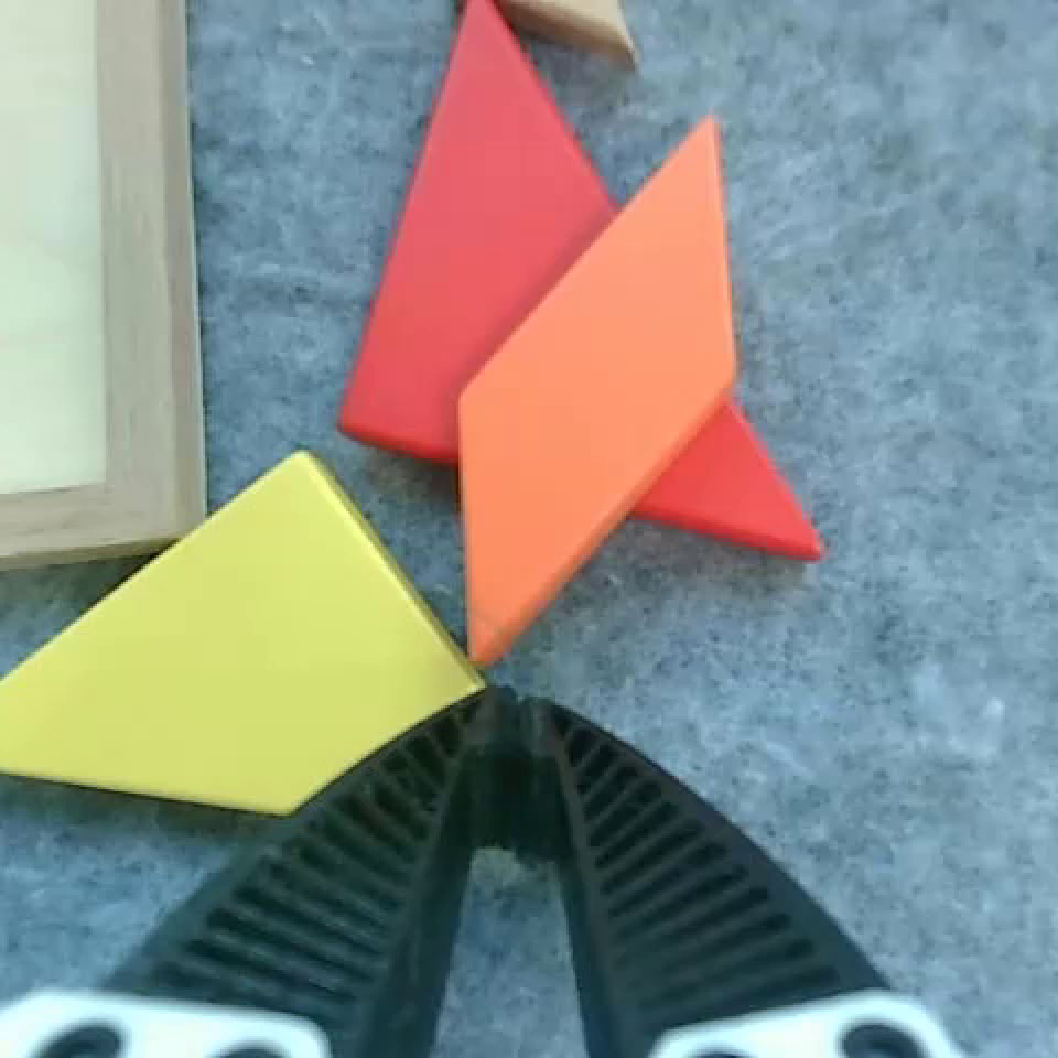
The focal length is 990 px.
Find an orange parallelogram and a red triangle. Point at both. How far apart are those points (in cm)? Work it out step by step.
Orange parallelogram: pixel (596, 397), depth ≈ 12.6 cm
Red triangle: pixel (479, 243), depth ≈ 13.9 cm
Offset in the image plane ≈ 2.8 cm
Depth offset = 13.9 − 12.6 = 1.3 cm
Distance = √(offset in the image plane² + depth offset²) = √(2.8² + 1.3²) = 3.1 cm
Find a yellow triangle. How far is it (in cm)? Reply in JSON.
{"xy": [236, 662], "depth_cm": 13.3}
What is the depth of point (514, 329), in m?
0.137
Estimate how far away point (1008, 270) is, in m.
0.141
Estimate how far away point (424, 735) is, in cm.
11.2
